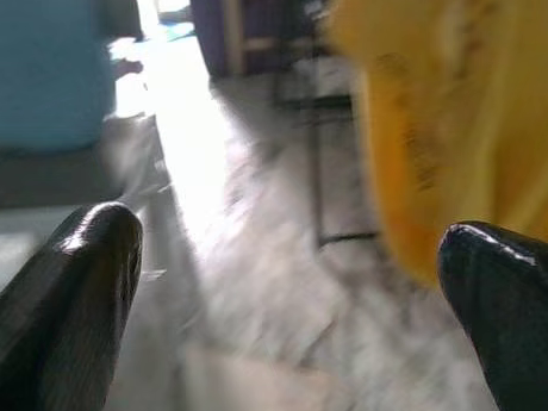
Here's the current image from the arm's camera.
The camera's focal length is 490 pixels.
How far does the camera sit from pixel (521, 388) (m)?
0.076 m

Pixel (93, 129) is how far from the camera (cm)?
86.8 cm

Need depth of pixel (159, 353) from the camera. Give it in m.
0.953 m

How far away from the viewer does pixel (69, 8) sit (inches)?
31.8 in

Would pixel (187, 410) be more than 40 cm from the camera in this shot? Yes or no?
yes

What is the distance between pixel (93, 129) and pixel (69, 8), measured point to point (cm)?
20.7 cm

